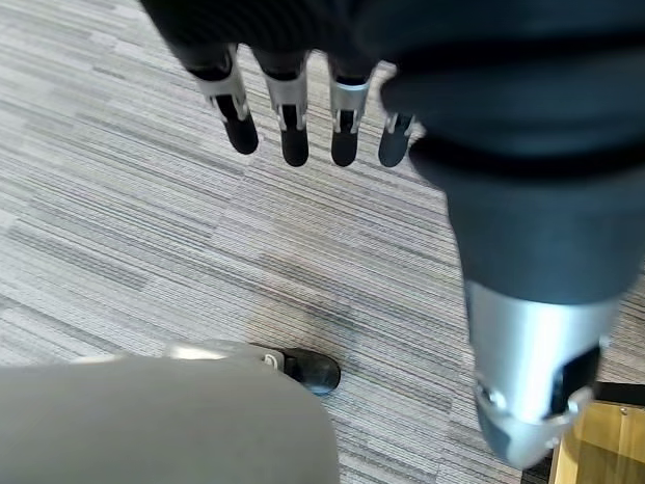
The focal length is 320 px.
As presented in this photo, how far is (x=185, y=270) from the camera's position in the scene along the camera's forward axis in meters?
0.600

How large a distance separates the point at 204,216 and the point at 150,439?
0.556 meters

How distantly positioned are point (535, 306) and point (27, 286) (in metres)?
0.798

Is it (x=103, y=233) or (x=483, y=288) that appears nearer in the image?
(x=483, y=288)

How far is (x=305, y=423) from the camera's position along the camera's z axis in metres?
0.179

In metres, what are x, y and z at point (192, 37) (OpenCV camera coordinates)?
(-0.033, -0.052, 0.086)

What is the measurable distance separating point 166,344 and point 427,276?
0.487 m

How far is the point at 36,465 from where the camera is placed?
0.088m

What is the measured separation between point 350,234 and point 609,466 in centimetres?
50.8

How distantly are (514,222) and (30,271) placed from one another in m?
0.800

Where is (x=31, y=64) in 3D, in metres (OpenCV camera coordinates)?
(-0.649, -0.394, 0.742)

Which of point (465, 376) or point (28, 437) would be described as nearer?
point (28, 437)

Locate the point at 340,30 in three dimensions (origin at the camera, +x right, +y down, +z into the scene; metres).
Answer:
(0.004, -0.044, 0.070)

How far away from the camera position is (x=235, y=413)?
146mm

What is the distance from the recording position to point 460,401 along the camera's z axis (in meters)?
0.521

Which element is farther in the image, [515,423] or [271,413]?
[271,413]

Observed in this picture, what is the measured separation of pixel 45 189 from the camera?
0.650 metres

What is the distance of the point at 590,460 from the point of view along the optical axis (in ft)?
1.434

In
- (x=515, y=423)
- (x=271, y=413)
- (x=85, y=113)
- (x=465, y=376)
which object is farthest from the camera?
(x=85, y=113)

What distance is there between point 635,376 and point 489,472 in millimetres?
303

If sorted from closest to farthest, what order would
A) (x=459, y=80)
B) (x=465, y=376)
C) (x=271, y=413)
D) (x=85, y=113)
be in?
(x=459, y=80), (x=271, y=413), (x=465, y=376), (x=85, y=113)

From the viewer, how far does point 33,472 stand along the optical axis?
86 millimetres

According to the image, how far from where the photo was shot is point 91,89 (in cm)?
71.5
